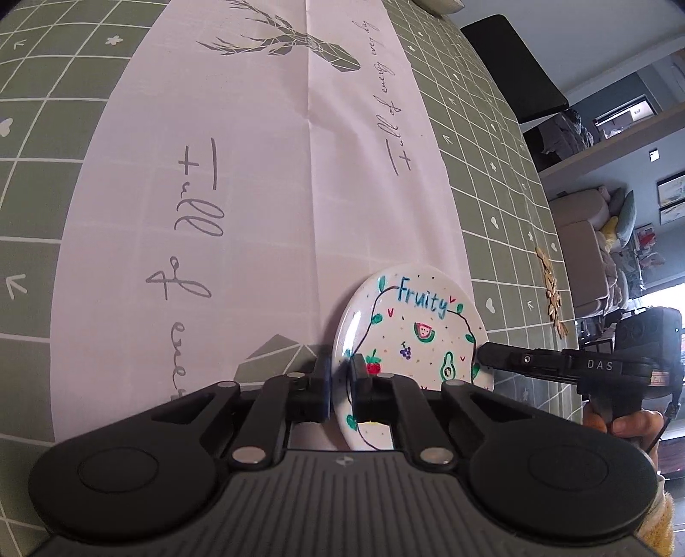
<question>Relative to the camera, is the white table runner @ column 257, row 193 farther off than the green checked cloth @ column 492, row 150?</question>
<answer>no</answer>
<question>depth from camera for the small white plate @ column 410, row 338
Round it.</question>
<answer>approx. 20 centimetres</answer>
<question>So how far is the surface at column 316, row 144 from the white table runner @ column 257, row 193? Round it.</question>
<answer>approx. 6 centimetres</answer>
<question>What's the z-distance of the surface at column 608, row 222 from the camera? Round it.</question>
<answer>approx. 204 centimetres</answer>
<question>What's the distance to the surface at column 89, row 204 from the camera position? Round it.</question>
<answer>approx. 12 centimetres</answer>
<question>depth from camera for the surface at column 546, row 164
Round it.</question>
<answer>approx. 280 centimetres</answer>
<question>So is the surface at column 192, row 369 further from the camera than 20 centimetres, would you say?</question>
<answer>no</answer>
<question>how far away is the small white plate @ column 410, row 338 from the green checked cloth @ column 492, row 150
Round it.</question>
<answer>approx. 34 centimetres</answer>
